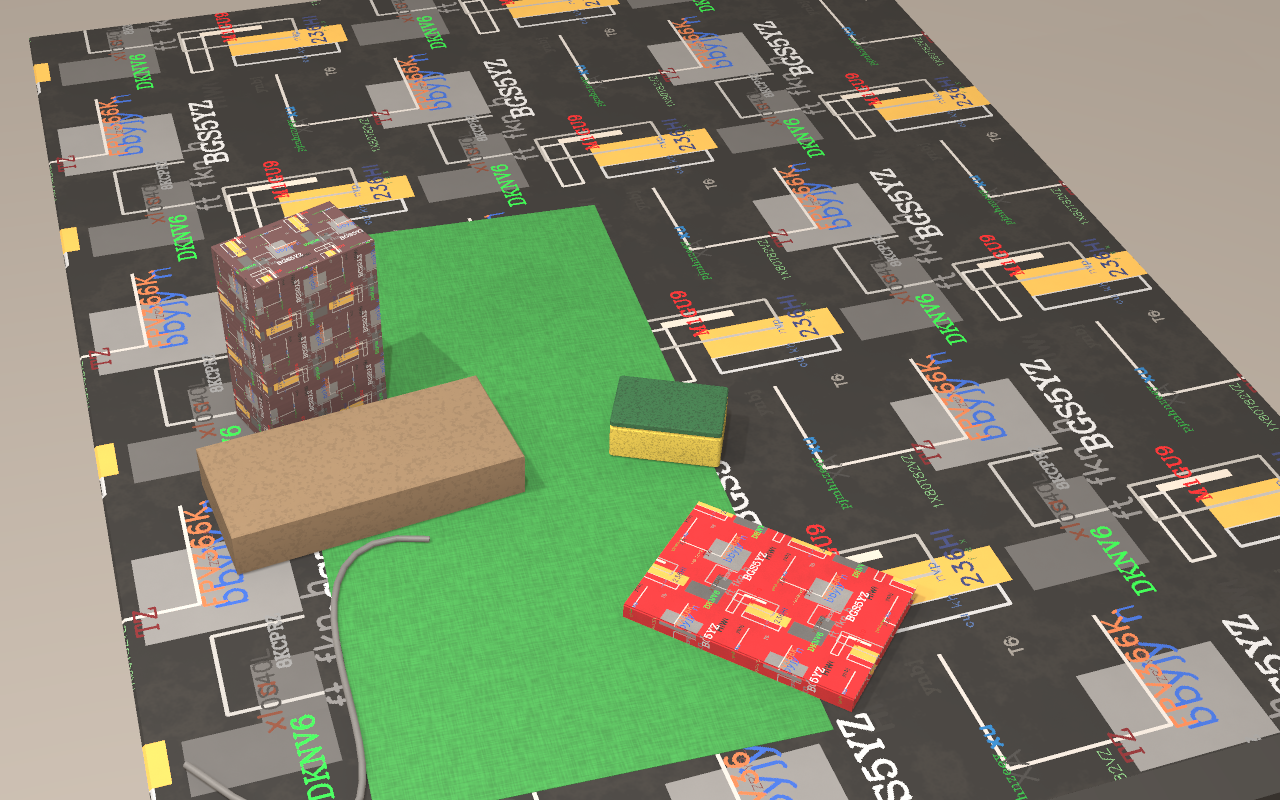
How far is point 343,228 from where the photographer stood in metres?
1.282

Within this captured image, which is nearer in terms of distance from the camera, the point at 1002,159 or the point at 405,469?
the point at 405,469

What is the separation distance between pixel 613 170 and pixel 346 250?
1.445ft

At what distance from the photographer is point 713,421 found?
4.340 ft

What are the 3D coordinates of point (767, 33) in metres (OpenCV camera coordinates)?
(0.135, -0.389, 1.855)

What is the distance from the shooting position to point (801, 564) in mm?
1246

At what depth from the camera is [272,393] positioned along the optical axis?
4.235 ft

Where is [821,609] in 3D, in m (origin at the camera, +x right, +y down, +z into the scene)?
(0.126, 0.146, 1.214)

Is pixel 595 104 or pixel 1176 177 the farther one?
pixel 1176 177

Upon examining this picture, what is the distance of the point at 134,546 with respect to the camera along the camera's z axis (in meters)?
1.255

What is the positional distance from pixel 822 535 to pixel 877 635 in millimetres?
113

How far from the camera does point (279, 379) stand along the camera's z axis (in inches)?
50.70

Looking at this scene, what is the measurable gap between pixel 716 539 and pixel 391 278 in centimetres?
41.8

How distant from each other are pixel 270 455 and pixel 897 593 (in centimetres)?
46.4

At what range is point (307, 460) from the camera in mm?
1274

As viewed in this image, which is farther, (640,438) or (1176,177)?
(1176,177)

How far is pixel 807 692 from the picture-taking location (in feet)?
3.843
